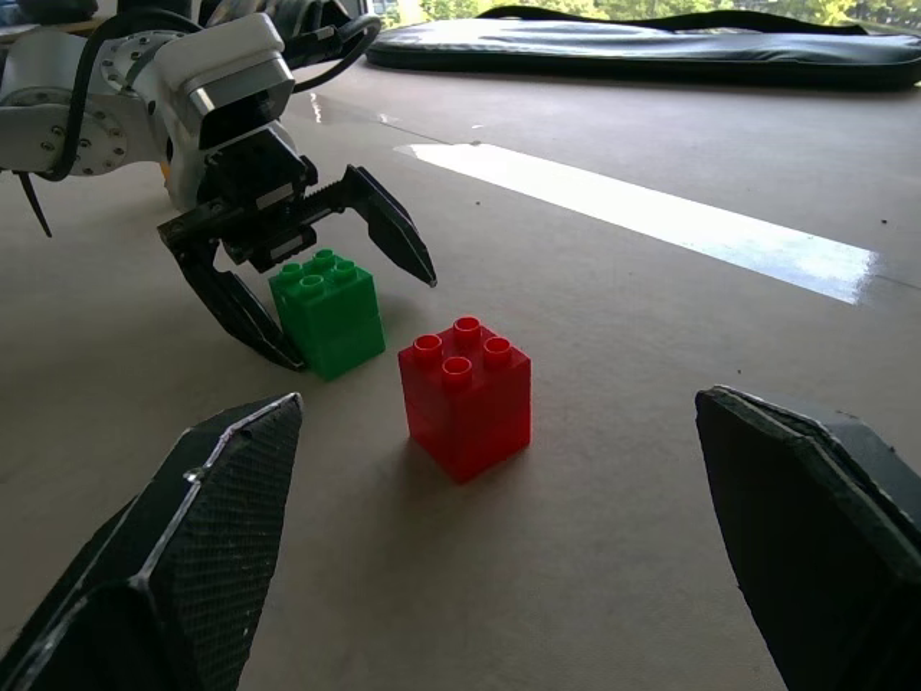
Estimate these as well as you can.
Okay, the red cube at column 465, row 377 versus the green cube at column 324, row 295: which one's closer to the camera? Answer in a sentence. Checking the red cube at column 465, row 377 against the green cube at column 324, row 295, the one with less depth is the red cube.
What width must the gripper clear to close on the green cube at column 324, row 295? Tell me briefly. The green cube at column 324, row 295 measures 1.7in across.
